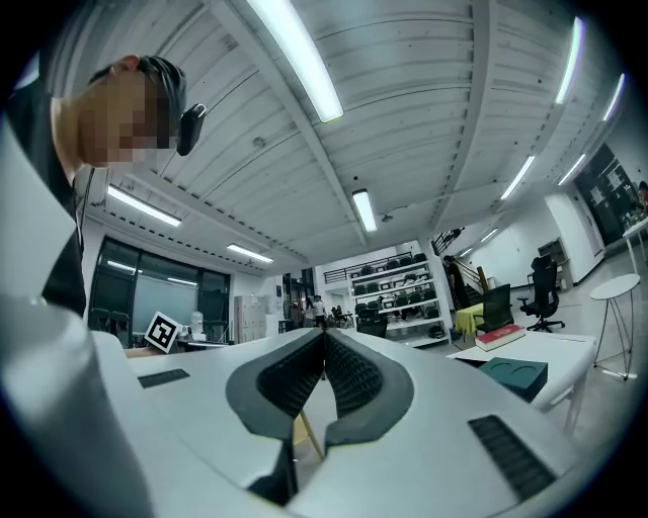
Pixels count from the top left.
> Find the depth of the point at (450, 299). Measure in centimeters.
Roughly 440.3 centimeters
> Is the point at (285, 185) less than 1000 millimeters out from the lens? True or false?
False
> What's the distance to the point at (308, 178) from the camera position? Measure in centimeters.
Roughly 204.7 centimeters
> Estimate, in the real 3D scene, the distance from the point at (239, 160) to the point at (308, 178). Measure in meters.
Roughly 0.945 meters
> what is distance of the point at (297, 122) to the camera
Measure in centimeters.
Roughly 113.0 centimeters
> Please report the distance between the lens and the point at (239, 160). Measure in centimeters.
Roughly 156.7 centimeters
